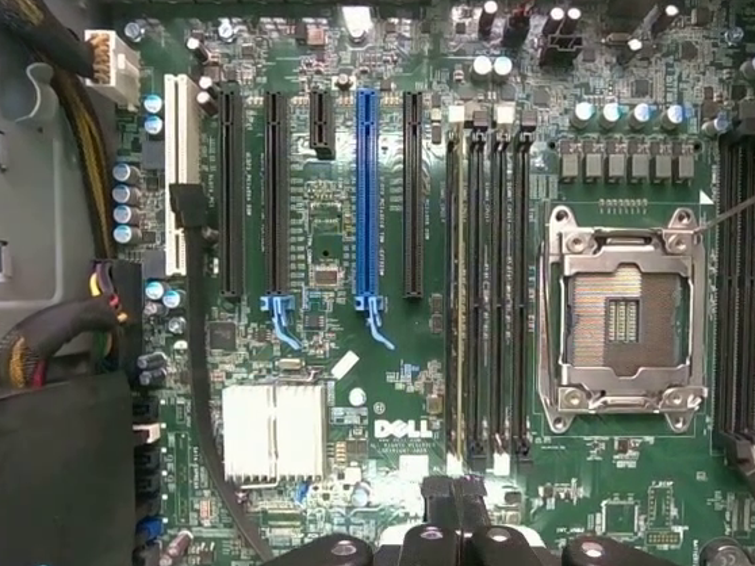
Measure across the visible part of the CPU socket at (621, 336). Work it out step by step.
Physical size ≈ 8.4 cm
Opposite edges: (621, 228), (621, 412)
Size in pixels = 412 − 228 = 184 px
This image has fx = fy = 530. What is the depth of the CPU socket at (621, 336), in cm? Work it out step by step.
Depth = focal length × physical size ÷ size in pixels = 530 × 8.4 ÷ 184 = 24.2 cm
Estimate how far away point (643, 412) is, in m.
0.243
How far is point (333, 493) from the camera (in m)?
0.249
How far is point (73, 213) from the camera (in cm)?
22.7
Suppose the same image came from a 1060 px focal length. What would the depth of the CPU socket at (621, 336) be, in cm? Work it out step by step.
Depth = focal length × physical size ÷ size in pixels = 1060 × 8.4 ÷ 184 = 48.4 cm
